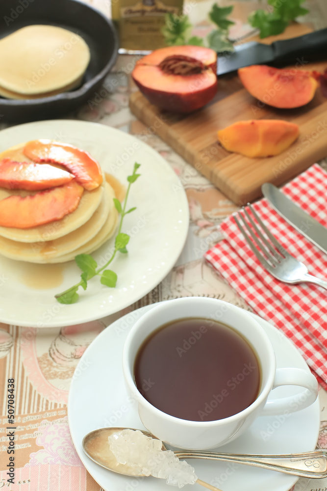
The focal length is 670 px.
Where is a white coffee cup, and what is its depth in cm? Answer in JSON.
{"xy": [234, 422], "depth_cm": 36.1}
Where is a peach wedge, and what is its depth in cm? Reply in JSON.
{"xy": [259, 137], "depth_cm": 55.8}
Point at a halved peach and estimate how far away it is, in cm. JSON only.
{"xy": [178, 77], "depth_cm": 58.3}
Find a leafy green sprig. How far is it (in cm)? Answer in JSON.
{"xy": [91, 262], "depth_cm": 48.0}
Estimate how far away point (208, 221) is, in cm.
54.4
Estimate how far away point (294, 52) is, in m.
0.629
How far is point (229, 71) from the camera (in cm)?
62.7
